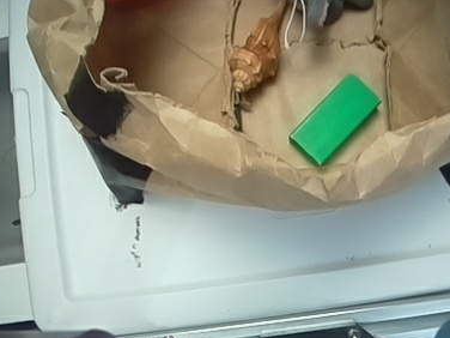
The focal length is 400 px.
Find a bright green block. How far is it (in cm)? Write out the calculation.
Pixel: (350, 104)
Opposite edges: (304, 152), (367, 85)
Size in pixels = √((367 - 304)² + (152 - 85)²) = 92 px
Real size ≈ 6.3 cm
Distance = focal length × real size / size in pixels = 400 × 6.3 / 92 = 27.4 cm
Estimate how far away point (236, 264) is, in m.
0.279
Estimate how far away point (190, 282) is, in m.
0.280
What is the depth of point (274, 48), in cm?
26.0
